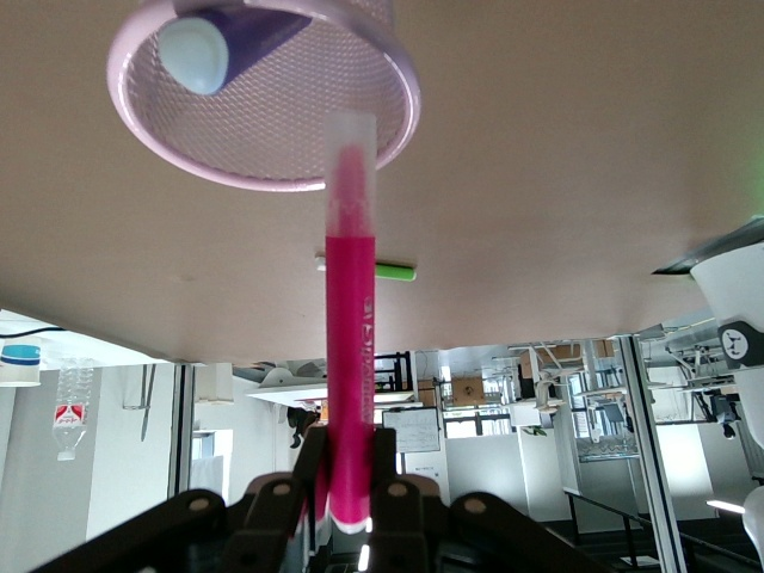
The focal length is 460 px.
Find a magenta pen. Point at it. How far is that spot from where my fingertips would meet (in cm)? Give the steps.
Where the fingertips would meet: pixel (354, 456), depth ≈ 16.4 cm
Magenta pen: pixel (351, 131), depth ≈ 13.0 cm
Forward = object depth − fingertip depth = 13.0 − 16.4 = -3.4 cm
Right of the fingertips ≈ 0.1 cm
Down from the fingertips ≈ -10.4 cm
Total distance = √(forward² + right² + down²) = √((-3.4)² + 0.1² + (-10.4)²) = 10.9 cm
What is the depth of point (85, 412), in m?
1.115
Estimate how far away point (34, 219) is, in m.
0.395
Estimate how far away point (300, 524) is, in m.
0.109
